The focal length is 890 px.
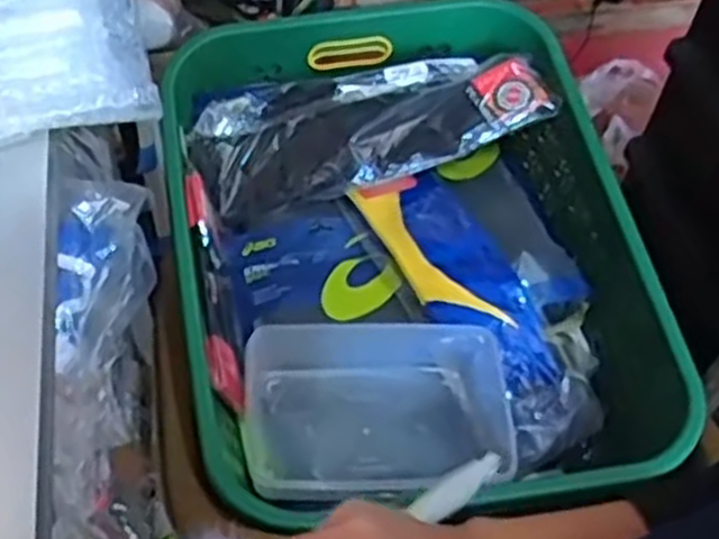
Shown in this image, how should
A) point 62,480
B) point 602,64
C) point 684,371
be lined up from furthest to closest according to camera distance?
1. point 602,64
2. point 684,371
3. point 62,480

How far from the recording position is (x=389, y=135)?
3.166 feet

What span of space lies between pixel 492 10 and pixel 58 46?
597 mm

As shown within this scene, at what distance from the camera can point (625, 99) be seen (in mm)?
1615

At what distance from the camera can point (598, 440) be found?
913 millimetres

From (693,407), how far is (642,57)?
97.2cm

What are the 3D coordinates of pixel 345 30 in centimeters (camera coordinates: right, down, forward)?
(-1.6, -27.1, 100.3)

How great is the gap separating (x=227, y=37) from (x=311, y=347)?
15.14 inches

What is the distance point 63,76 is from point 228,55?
1.587ft

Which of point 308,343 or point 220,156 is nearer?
point 308,343

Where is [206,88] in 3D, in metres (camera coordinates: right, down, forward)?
(-0.173, -0.205, 0.989)

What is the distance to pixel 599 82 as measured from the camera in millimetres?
1599

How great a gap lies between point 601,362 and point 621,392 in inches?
1.82

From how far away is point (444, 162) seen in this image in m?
0.98

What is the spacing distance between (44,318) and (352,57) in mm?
617

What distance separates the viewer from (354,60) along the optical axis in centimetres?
102.2

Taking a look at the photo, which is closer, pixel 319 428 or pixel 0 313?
pixel 0 313

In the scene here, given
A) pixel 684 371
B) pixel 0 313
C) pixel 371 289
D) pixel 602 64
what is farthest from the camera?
pixel 602 64

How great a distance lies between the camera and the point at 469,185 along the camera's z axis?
0.98 metres

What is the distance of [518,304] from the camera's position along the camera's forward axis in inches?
34.81

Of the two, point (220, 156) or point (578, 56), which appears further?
point (578, 56)

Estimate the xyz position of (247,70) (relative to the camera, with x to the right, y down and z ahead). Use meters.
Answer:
(-0.128, -0.229, 1.004)

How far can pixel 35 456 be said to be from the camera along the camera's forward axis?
0.43 m
